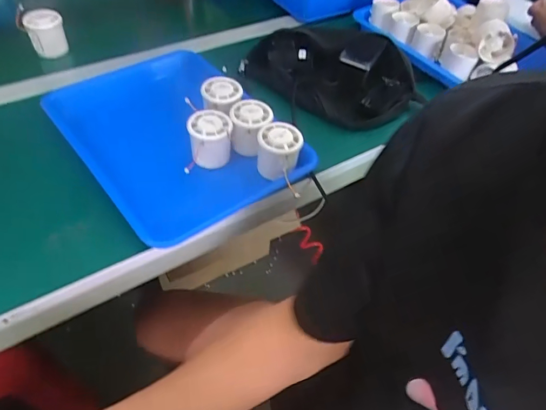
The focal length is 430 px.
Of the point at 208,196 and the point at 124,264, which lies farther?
the point at 208,196

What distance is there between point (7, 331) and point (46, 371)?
1.280 feet

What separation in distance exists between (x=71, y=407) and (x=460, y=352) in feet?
2.461

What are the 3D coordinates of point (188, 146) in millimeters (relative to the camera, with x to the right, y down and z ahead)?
(-170, -117, 858)

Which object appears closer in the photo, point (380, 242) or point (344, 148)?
point (380, 242)

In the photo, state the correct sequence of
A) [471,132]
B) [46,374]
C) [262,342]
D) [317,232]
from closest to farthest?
[471,132] < [262,342] < [46,374] < [317,232]

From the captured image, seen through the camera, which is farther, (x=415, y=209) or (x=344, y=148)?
(x=344, y=148)

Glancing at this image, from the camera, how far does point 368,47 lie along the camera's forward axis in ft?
2.233

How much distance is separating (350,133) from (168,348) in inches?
16.97

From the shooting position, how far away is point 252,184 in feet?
3.317

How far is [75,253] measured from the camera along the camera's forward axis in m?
0.519

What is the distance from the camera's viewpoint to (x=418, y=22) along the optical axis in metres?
0.780

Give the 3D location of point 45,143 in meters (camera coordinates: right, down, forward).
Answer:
(-0.301, -0.082, 0.566)

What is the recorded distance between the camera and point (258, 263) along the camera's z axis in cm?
129.0

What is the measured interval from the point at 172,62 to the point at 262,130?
25.9cm

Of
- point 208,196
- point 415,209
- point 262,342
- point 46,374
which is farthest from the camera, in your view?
point 208,196

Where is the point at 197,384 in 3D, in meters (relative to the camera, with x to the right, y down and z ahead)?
(-0.074, 0.177, 0.420)

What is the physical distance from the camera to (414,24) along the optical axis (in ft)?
2.553

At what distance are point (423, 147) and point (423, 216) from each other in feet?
0.152

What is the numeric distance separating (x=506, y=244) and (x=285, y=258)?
1059 mm

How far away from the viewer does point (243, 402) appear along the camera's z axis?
44.0cm

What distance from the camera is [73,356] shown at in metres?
0.782

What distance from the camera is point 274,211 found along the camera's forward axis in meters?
0.583
